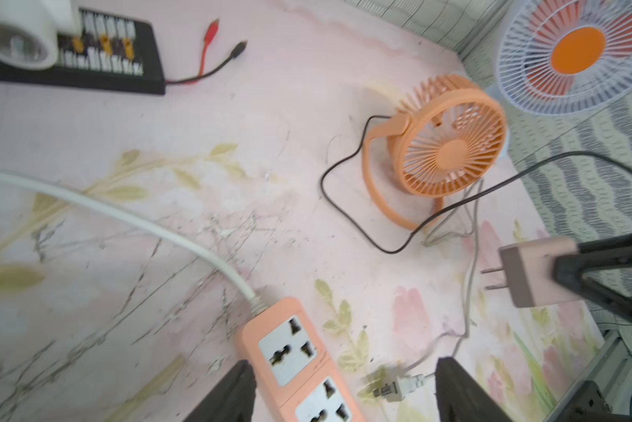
**Tell me how far the end effector's fingertips are from the power strip near (302, 387). Use mm.**
about 109 mm

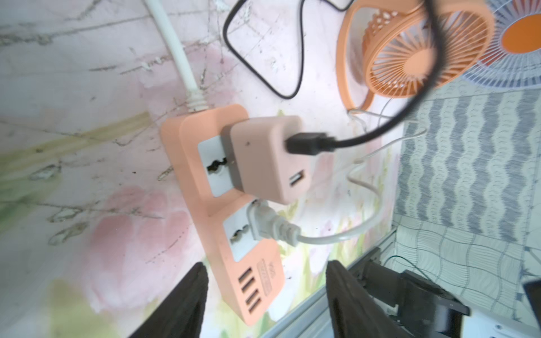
**Tell me how far the end effector's fingertips are from the power strip near (245, 261). Use mm.**
about 51 mm

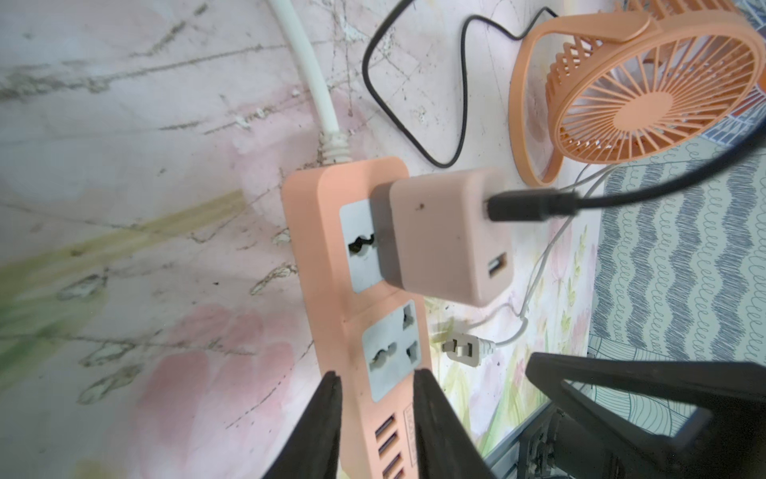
**Tell me how far the end effector's fingertips are from the power strip near (365, 316). Use mm.**
about 25 mm

